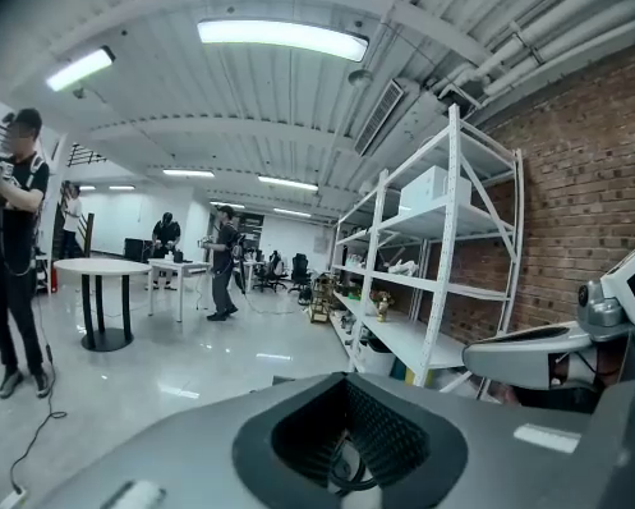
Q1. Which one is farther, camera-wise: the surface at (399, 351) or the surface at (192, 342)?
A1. surface at (192, 342)

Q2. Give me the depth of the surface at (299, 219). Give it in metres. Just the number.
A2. 5.64

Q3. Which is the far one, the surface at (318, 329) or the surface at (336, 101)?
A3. surface at (318, 329)

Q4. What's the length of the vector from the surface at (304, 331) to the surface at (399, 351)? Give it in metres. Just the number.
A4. 1.93

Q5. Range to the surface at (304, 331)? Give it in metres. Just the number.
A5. 2.67

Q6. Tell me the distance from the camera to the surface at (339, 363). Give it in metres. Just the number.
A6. 1.82

